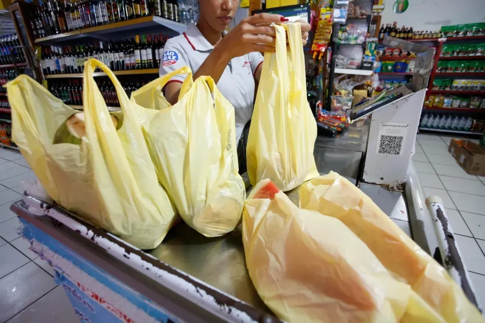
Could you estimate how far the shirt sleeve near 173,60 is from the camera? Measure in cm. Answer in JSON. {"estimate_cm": 103.7}
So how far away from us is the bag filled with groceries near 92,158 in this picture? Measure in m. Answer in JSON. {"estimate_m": 0.587}
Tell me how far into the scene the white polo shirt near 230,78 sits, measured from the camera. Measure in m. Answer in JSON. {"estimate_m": 1.137}
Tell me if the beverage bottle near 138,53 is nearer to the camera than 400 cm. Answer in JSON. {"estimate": true}
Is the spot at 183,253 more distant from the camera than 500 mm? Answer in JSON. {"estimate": true}
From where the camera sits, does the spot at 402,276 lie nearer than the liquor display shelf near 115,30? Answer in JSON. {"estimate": true}
